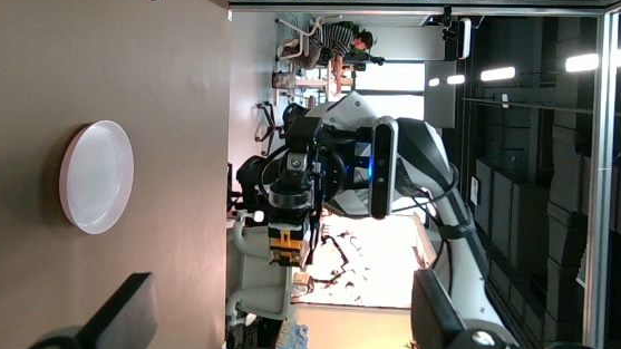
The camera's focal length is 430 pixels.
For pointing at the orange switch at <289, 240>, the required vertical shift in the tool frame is down.
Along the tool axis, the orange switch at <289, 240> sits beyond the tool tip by 320 millimetres.
